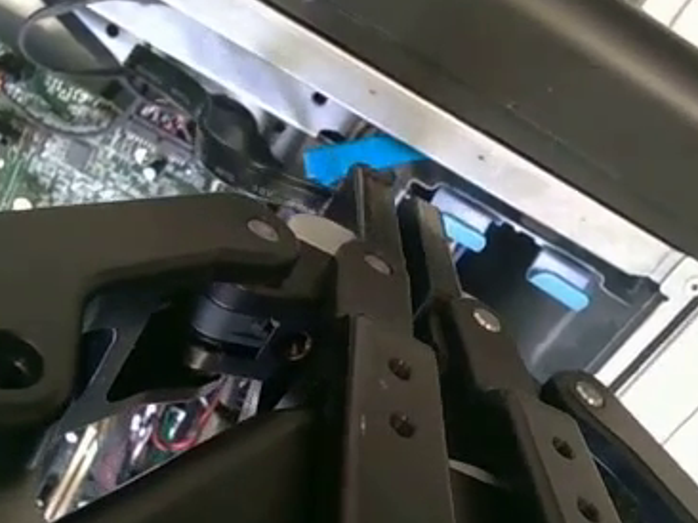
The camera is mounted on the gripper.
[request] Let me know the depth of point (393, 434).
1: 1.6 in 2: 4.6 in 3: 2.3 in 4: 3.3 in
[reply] 4
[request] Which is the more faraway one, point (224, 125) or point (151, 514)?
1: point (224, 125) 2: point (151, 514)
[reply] 1
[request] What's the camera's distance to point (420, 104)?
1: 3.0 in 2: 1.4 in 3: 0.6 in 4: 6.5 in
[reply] 4
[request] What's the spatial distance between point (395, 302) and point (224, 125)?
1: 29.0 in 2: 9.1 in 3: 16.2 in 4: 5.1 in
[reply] 2
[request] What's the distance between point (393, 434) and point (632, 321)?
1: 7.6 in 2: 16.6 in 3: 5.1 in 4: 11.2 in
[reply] 3
